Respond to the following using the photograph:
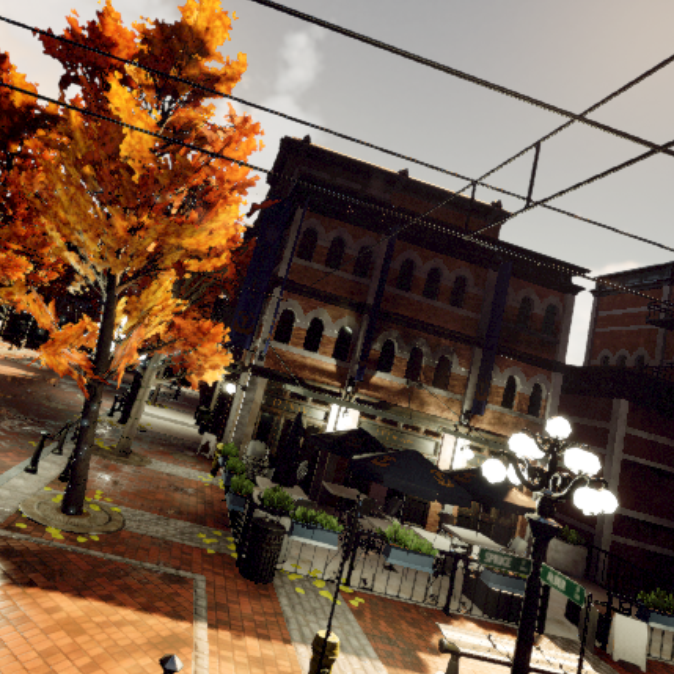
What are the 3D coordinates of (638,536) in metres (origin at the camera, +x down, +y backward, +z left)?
(6.07, -17.80, -9.32)

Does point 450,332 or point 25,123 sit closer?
point 450,332

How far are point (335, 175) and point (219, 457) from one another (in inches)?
575

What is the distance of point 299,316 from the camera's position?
1609 cm

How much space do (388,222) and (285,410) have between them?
708 cm

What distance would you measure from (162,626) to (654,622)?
9.58 m

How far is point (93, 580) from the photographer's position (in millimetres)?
7089

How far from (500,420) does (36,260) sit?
3456 centimetres

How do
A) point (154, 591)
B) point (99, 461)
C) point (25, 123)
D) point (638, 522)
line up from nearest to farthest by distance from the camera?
point (154, 591) < point (99, 461) < point (638, 522) < point (25, 123)

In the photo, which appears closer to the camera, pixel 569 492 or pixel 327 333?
pixel 569 492

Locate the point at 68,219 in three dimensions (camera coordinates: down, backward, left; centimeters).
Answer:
(-210, -832, 480)

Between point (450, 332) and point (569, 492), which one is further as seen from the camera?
point (450, 332)

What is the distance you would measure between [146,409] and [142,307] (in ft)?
55.5

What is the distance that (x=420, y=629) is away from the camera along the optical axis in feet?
30.3

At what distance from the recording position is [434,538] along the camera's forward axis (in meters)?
16.3

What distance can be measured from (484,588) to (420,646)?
2928 mm

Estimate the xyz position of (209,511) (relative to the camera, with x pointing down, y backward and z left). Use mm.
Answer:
(3935, -11913, 2990)

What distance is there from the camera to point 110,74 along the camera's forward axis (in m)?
7.28

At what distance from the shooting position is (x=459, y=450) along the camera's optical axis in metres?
17.2

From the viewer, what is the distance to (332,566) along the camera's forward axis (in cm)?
1082

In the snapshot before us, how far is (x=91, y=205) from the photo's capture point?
8.99 meters

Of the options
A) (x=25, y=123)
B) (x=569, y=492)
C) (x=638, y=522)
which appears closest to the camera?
(x=569, y=492)

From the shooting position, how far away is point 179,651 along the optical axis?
20.4 feet
